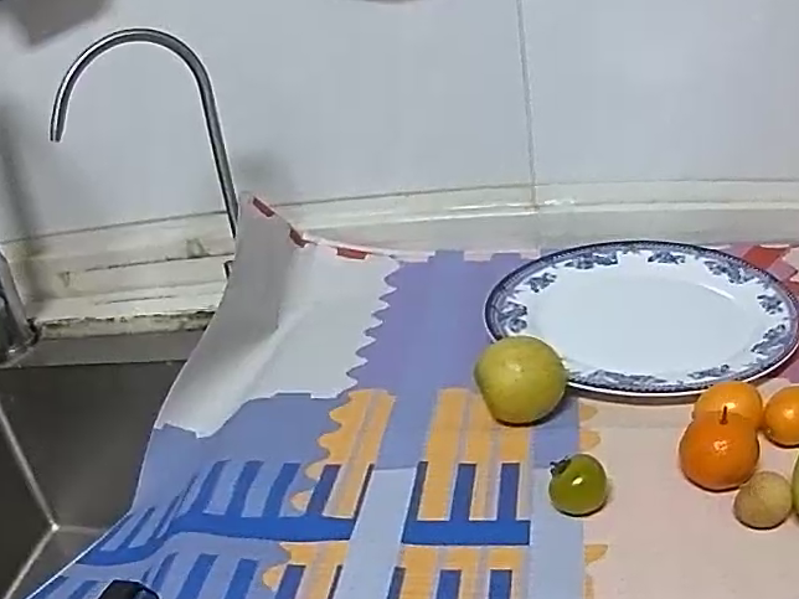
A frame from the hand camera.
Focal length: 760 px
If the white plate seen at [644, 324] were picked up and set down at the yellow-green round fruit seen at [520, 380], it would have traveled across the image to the left.
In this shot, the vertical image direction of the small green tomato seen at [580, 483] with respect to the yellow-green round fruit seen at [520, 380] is down.
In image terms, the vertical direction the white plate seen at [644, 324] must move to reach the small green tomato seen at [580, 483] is down.
